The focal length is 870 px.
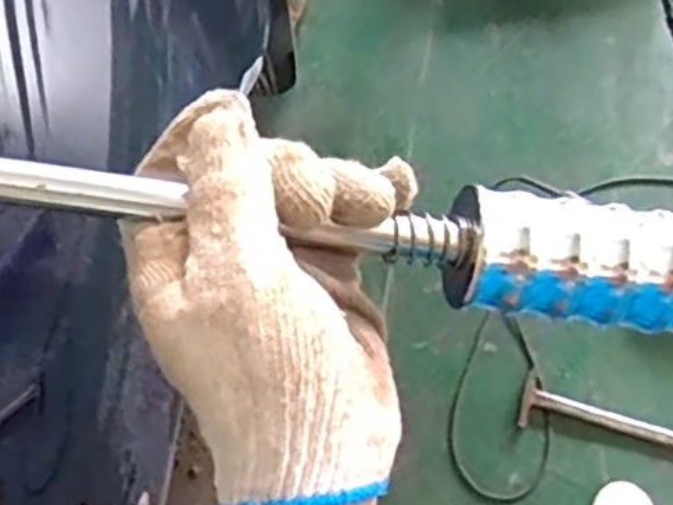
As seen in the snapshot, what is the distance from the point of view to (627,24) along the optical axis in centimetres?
150.8

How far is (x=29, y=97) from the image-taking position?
0.473 m

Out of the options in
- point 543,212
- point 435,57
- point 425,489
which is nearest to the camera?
point 543,212

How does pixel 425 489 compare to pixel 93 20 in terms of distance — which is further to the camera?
pixel 425 489

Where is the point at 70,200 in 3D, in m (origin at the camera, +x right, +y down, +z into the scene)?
(-0.091, -0.018, 0.299)

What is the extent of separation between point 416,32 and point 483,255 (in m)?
1.315

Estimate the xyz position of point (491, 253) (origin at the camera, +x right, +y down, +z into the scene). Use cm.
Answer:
(5.6, 0.0, 31.1)

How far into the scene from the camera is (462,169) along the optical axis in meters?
1.536

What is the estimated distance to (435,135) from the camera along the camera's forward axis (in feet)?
5.083

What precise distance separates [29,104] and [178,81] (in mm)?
321

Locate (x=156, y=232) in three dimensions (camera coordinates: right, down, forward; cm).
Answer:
(-6.2, -0.7, 29.7)

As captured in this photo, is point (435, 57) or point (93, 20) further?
point (435, 57)

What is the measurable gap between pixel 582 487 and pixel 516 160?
55.8 centimetres

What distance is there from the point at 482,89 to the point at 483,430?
594 millimetres

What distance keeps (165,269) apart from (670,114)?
1.407 m

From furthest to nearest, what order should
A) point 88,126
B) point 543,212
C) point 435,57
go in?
point 435,57
point 88,126
point 543,212

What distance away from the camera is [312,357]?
0.875ft

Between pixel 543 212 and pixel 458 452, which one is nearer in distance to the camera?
pixel 543 212

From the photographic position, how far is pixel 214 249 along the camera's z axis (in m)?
0.274

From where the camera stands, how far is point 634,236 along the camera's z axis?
0.317 m

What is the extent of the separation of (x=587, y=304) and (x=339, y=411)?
10.9 centimetres

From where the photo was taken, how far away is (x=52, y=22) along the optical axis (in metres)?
0.497

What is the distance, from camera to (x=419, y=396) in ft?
4.622
